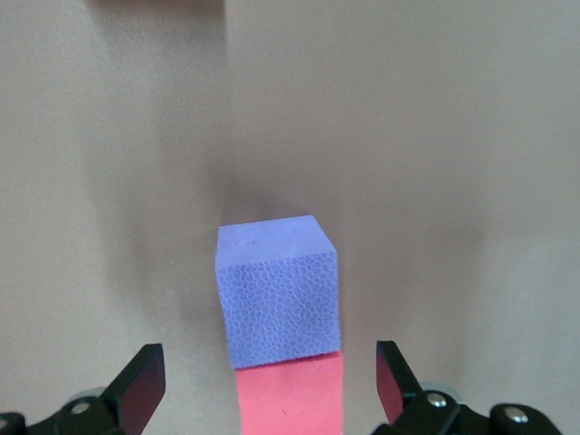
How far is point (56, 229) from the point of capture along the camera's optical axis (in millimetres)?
209

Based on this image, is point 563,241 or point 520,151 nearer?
point 520,151

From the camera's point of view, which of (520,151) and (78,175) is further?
(520,151)

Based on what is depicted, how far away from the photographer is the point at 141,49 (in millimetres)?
187

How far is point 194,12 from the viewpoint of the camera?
0.607 ft

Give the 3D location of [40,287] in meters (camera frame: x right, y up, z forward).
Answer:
(-0.152, -0.043, 0.219)

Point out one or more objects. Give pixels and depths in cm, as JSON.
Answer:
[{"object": "purple cube", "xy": [279, 290], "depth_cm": 16.8}]

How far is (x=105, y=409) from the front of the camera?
103 millimetres

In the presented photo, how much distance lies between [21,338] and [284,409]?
0.564ft

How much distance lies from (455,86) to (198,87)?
0.153 metres

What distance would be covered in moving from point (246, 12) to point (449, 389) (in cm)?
31.3

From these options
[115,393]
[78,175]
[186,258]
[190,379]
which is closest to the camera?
[115,393]

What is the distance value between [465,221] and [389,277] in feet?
0.212

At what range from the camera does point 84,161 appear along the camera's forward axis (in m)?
0.200

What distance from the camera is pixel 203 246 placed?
8.89 inches

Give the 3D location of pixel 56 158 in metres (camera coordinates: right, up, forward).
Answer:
(-0.129, 0.033, 0.198)

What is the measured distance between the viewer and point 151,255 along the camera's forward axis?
22.3 centimetres

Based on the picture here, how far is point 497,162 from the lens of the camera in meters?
0.236
